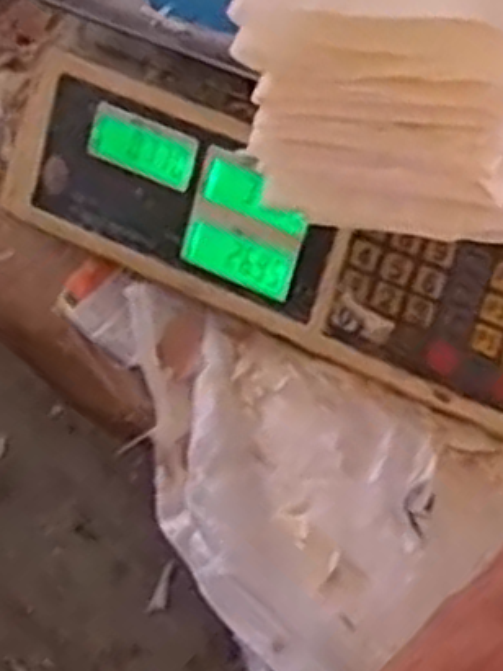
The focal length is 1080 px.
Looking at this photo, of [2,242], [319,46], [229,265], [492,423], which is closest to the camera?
[319,46]

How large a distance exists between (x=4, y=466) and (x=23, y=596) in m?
0.130

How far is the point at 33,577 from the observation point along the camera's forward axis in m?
1.051

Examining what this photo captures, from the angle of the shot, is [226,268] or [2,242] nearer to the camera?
[226,268]

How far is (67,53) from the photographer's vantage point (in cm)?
58.6

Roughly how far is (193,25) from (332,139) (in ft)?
0.466

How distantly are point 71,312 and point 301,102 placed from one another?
236mm

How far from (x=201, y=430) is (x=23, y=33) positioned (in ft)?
1.113

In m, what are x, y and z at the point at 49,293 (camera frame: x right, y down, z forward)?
(-0.115, -0.025, 0.639)

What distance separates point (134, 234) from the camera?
0.576 meters

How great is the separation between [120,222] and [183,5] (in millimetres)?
118

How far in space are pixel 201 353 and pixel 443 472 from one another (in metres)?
0.146

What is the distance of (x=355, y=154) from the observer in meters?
0.441

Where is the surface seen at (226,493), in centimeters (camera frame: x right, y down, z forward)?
(-1.2, 7.7, 53.4)

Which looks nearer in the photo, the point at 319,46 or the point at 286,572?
the point at 319,46

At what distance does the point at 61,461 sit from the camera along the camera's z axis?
3.571ft

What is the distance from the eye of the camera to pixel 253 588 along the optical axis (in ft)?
1.710

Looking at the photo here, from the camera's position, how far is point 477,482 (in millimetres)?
506

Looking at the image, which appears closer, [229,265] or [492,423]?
[492,423]

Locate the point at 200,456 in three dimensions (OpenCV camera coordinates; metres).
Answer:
(-0.025, 0.060, 0.545)

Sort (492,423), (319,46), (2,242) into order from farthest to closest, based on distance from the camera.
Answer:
(2,242) → (492,423) → (319,46)

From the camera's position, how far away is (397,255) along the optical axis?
20.13 inches

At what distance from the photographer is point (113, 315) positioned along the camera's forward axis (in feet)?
1.993
